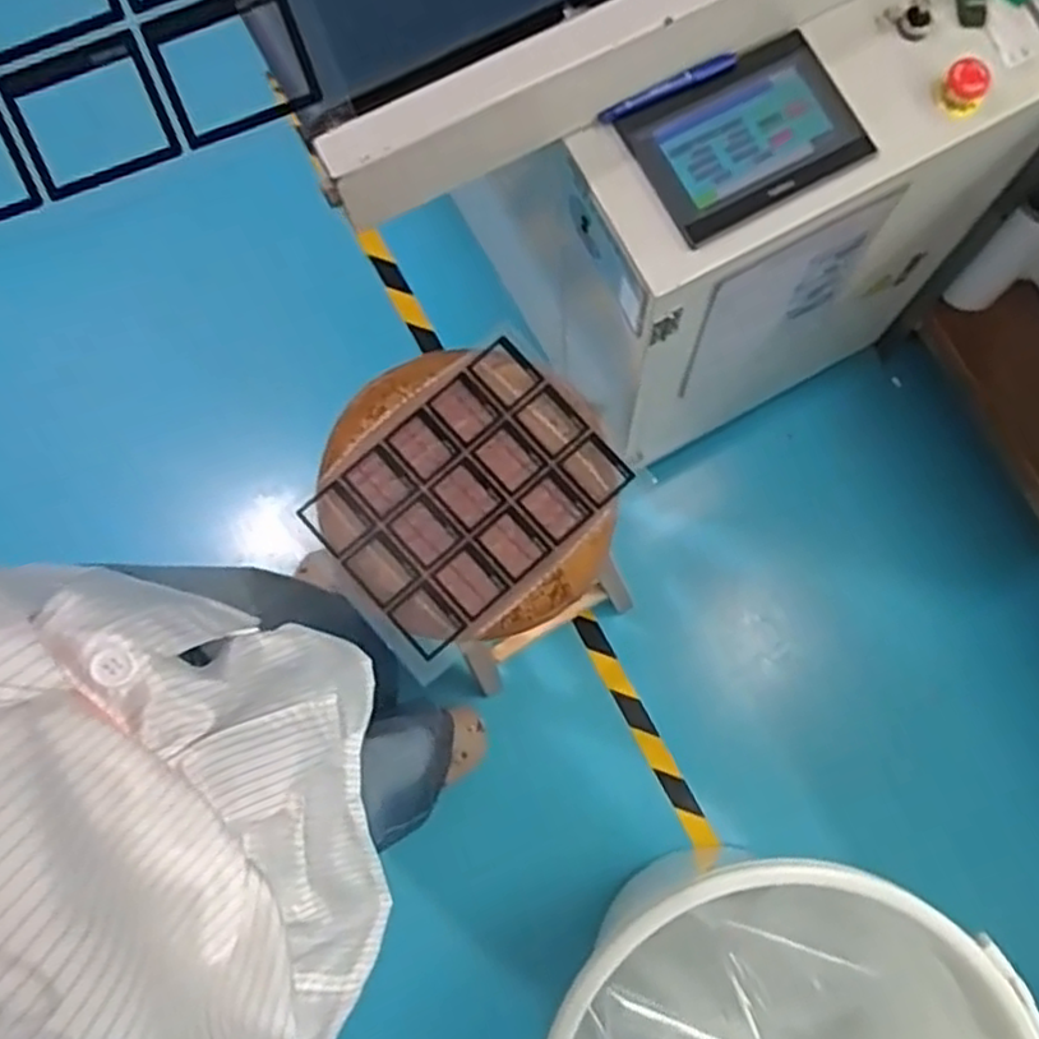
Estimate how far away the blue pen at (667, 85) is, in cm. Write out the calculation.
Edges: (597, 119), (737, 57)
Real size parallel to the image plane ≈ 14.1 cm
Size in the image = √((737 − 597)² + (119 − 57)²) = 153 px
Focal length ≈ 820 px
Depth = focal length × real size ÷ size in the image = 820 × 14.1 ÷ 153 = 75.6 cm
